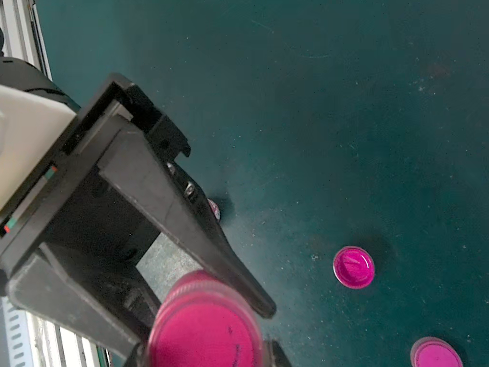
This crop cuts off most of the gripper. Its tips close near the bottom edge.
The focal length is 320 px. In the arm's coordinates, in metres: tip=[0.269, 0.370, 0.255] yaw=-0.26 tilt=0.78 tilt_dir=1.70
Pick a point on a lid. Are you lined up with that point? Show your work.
Lid: at (206, 360)
Where the gripper would land if it went straight down: (200, 361)
Error right in the image ≈ 0.005 m
Error up in the image ≈ 0.002 m
Image right, in the arm's axes = (cos(yaw), sin(yaw)) = (cos(-0.26), sin(-0.26)) = (0.966, -0.257)
Image up, in the arm's axes = (-sin(yaw), cos(yaw)) = (0.257, 0.966)
Move = error right × image right + error up × image up = 0.005 × (0.966, -0.257) + 0.002 × (0.257, 0.966) = (0.005, 0.001) m
Target = tip + move = (0.269, 0.370) + (0.005, 0.001) = (0.274, 0.371) m
Distance to move = √(0.005² + 0.001²) = 0.005 m
Lined up (within 0.02 m)? 0.005 < 0.02, so yes
